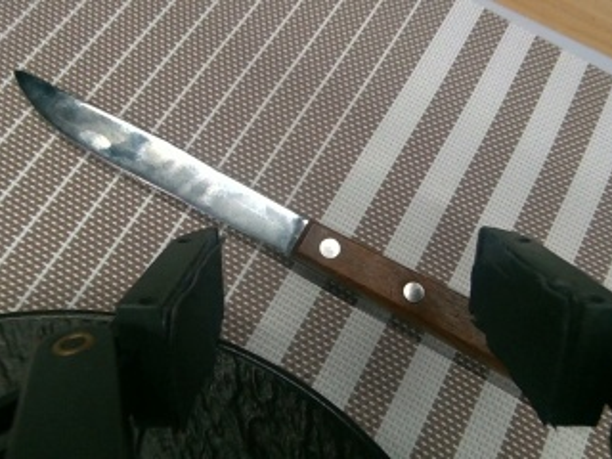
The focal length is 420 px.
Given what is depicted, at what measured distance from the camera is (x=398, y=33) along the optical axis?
0.518ft

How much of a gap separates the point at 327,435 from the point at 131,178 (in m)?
0.097

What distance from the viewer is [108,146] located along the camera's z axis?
13.5 cm

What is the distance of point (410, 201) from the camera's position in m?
0.140

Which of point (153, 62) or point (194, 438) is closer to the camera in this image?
point (194, 438)

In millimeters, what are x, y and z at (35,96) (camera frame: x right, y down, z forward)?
(-89, -44, 137)

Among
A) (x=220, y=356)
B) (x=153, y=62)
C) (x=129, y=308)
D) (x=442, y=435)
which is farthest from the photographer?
(x=153, y=62)

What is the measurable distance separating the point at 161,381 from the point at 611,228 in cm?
15.3

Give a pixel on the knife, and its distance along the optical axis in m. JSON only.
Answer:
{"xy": [289, 234], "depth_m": 0.128}

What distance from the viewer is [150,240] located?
0.426 feet

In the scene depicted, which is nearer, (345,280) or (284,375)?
(284,375)

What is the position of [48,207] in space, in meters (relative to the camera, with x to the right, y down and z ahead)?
(-0.080, -0.007, 0.130)

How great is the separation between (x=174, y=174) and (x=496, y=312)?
0.101 meters

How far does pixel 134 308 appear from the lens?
0.063 metres

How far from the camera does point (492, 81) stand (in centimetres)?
15.6

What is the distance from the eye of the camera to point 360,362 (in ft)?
0.408

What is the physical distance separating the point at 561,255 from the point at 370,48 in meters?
0.100

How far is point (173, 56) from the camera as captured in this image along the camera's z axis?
0.148 meters
